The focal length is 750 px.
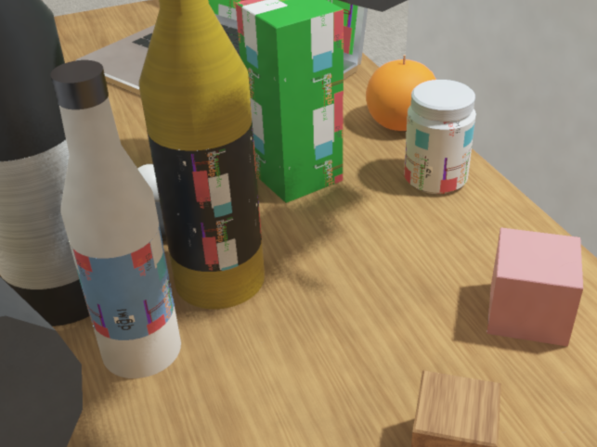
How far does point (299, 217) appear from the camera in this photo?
0.695m

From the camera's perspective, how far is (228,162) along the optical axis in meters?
0.525

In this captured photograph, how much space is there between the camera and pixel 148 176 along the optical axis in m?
0.692

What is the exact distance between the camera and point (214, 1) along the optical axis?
103.6 centimetres

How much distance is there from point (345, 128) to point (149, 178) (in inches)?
9.42

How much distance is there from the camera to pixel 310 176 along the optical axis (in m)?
0.713

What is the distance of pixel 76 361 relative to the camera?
0.992 ft

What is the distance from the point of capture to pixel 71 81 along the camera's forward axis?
0.420 m

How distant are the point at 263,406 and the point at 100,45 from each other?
0.671 m

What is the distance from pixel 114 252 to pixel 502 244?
28.4cm

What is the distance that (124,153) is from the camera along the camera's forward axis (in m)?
0.466

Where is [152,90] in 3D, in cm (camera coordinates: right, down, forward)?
(-9.7, -8.8, 49.5)

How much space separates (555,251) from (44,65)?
0.382 m

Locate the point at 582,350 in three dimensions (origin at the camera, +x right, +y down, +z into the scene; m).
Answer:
(0.210, 0.094, 0.554)

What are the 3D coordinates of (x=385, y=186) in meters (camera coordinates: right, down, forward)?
(0.085, -0.036, 0.730)

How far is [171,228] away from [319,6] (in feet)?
0.768

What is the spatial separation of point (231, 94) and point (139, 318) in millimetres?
166

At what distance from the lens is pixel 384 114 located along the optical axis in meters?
0.780
